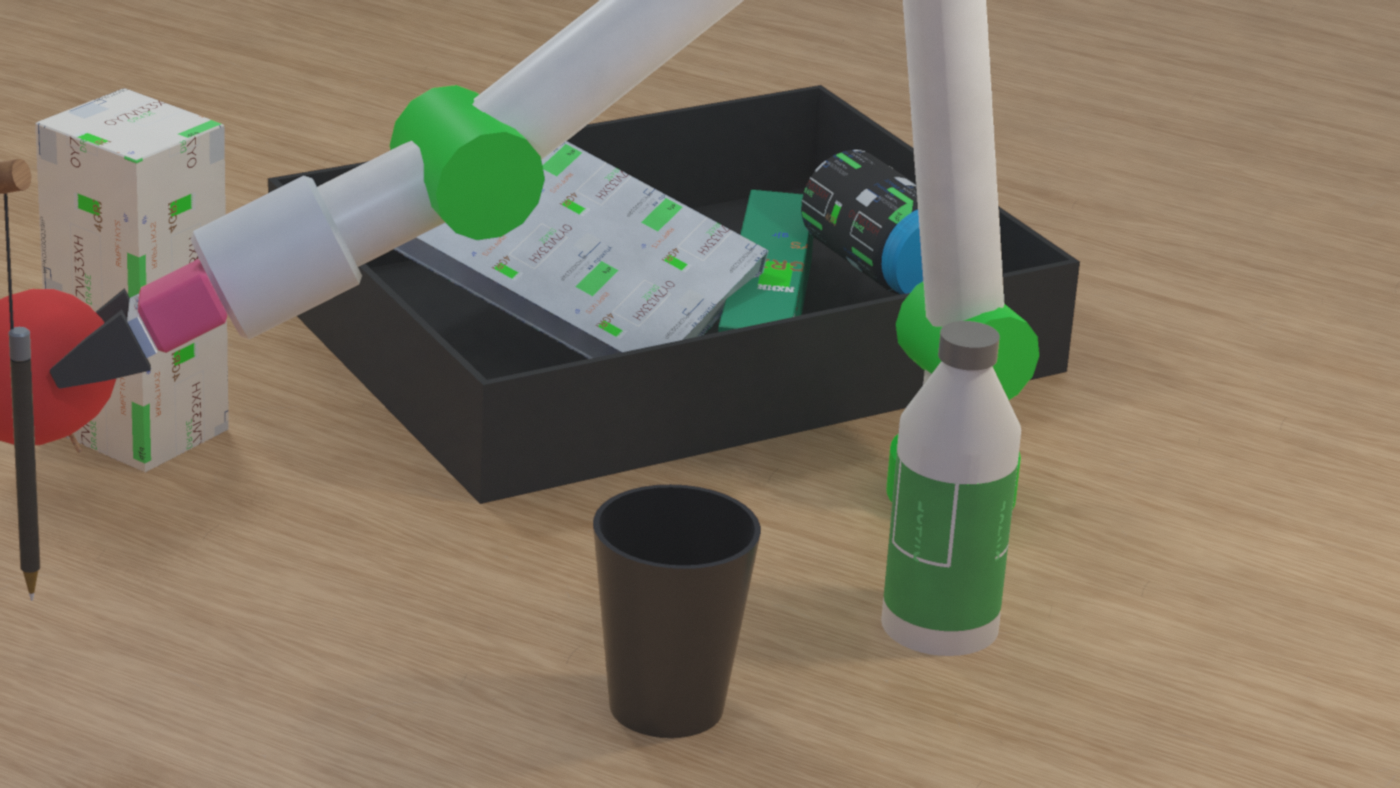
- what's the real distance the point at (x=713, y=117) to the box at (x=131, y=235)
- 51cm
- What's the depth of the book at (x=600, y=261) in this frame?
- 194cm
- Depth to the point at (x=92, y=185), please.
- 177cm
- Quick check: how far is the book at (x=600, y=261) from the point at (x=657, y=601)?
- 41cm
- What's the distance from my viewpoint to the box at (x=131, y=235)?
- 177cm
